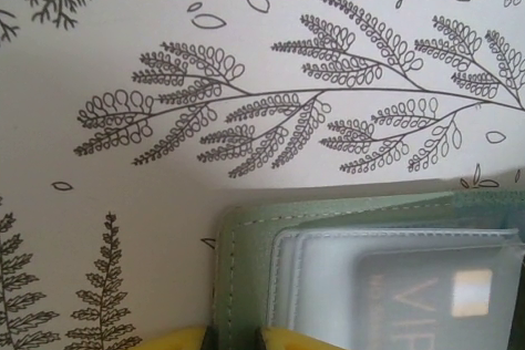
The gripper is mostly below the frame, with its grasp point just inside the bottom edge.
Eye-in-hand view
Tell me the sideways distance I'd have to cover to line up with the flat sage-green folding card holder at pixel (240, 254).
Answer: right 1mm
